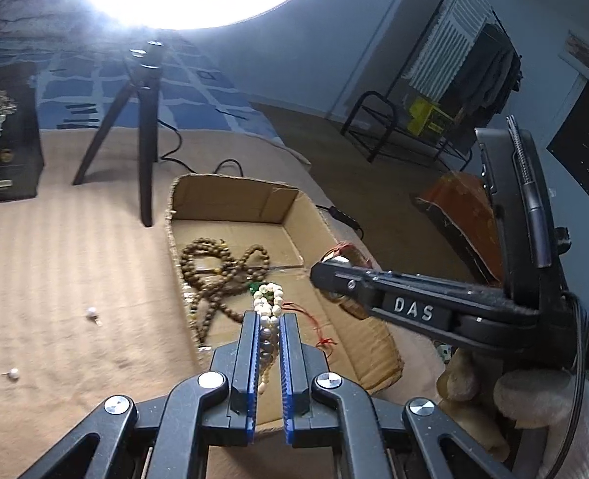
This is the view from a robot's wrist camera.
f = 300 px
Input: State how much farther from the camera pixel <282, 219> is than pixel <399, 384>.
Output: 9.5 centimetres.
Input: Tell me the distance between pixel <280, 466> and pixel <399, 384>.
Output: 17.8 centimetres.
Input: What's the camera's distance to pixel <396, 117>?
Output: 162.2 centimetres.
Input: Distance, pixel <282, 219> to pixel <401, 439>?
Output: 35.7 centimetres.
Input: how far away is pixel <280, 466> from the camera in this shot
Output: 19.9 centimetres.
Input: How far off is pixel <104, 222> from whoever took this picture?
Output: 29.1 centimetres.
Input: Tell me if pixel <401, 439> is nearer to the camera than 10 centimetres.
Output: Yes.
